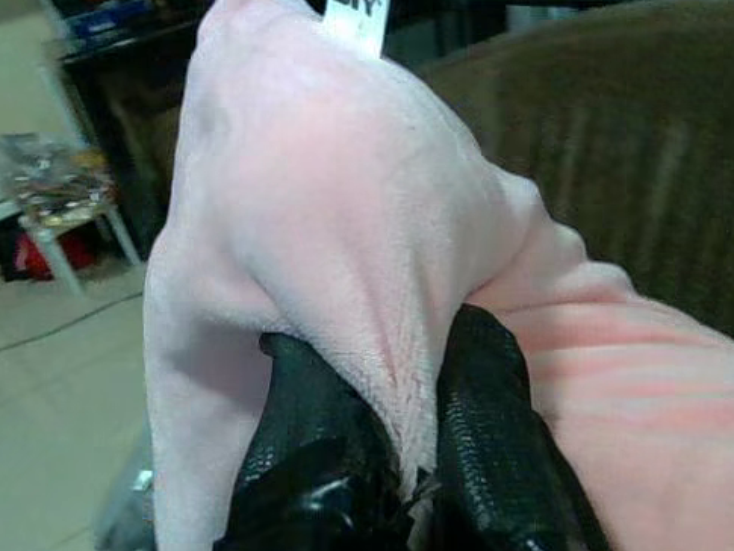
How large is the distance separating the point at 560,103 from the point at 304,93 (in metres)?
0.630

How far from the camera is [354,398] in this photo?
65 mm

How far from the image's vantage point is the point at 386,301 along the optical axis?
71 millimetres

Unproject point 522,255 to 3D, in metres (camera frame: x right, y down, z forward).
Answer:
(0.030, -0.004, 0.122)

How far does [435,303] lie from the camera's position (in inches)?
2.96

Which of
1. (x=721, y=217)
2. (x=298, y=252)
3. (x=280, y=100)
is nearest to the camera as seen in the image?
(x=298, y=252)

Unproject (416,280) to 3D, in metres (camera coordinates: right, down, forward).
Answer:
(0.006, 0.001, 0.075)

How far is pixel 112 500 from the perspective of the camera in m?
0.699

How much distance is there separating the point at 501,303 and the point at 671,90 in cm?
58.5

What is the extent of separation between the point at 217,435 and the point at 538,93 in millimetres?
653

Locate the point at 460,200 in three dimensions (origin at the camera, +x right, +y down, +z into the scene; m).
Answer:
(0.014, -0.011, 0.091)

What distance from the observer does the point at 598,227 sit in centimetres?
64.8

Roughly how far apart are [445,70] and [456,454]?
74.1 cm

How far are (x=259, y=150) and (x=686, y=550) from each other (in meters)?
0.076

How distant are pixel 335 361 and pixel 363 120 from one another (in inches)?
1.53

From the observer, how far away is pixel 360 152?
84 mm

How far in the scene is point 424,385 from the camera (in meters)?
0.067

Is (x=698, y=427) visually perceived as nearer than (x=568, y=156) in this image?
Yes

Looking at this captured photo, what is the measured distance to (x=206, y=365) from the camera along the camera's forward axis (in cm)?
10.8

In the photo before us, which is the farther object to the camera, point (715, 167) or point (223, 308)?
point (715, 167)

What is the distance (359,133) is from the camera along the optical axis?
0.086 meters

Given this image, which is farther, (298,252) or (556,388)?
(556,388)

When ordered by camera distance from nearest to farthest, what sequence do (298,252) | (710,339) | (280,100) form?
(298,252)
(280,100)
(710,339)
